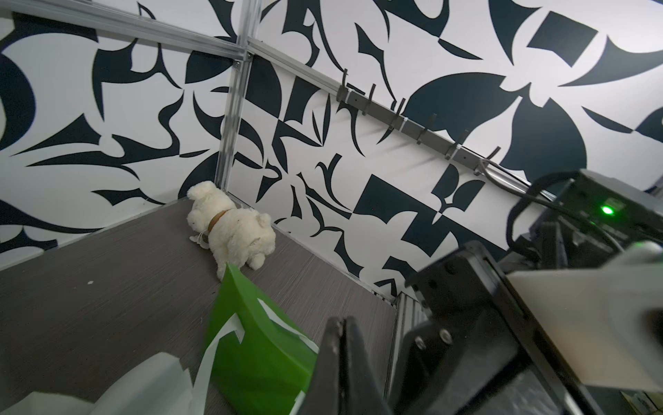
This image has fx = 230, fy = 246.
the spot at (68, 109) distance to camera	41.3 centimeters
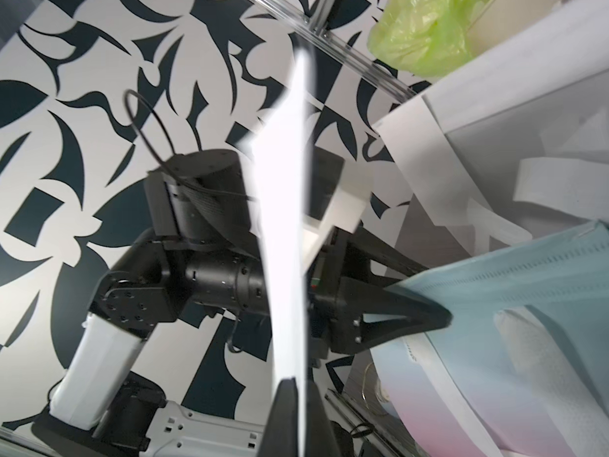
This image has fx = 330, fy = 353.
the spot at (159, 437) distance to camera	41.8 centimeters
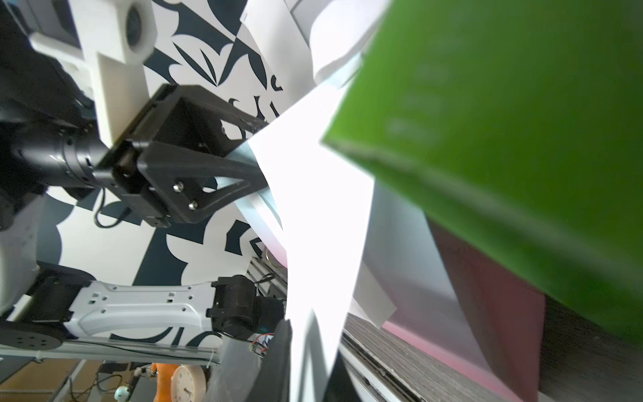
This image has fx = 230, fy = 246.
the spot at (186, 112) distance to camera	18.2 centimeters
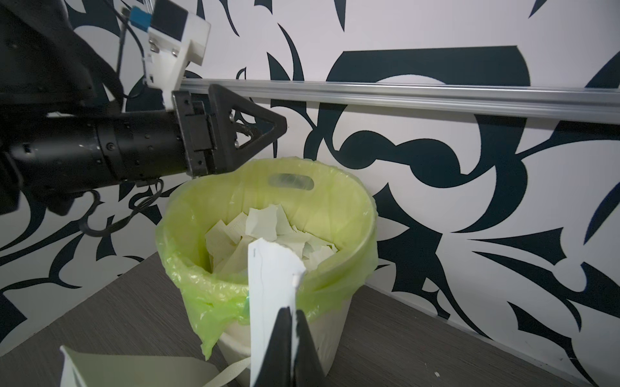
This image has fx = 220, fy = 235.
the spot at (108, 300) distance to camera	51.1 centimeters
